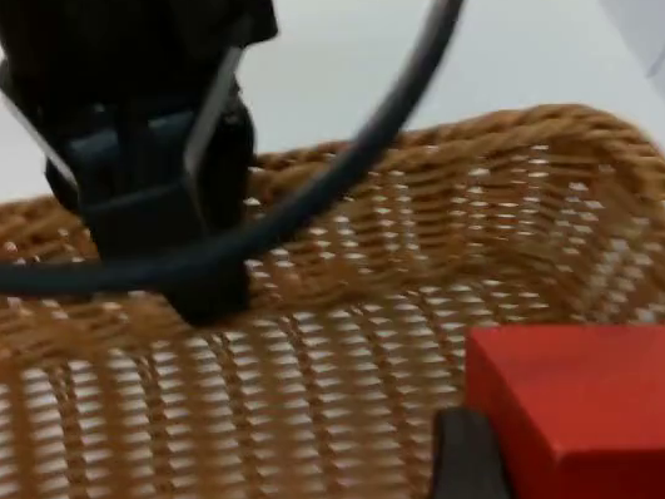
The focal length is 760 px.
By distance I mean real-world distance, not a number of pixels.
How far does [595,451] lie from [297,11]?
0.625 metres

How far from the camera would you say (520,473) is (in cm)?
8.8

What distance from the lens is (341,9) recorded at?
0.667m

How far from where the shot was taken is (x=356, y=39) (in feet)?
2.140

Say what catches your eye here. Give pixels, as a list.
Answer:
- red block [621, 421]

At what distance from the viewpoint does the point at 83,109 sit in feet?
0.605

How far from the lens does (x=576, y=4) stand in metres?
0.712

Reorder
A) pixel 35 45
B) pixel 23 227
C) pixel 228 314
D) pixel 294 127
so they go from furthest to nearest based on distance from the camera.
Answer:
pixel 294 127
pixel 23 227
pixel 228 314
pixel 35 45

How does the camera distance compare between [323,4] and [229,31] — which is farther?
[323,4]

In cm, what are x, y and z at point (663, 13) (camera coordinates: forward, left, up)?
(64.8, -28.1, 20.1)

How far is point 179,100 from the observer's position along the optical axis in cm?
19.4

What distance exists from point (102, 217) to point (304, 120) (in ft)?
1.454

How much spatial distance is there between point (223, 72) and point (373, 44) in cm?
47.4

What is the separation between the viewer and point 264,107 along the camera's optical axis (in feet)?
1.980

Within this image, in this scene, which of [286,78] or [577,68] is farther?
[577,68]

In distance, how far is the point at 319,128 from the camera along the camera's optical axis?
600 millimetres

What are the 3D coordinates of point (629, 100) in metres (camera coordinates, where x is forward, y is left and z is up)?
(0.661, -0.258, 0.129)

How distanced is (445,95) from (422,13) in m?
0.093
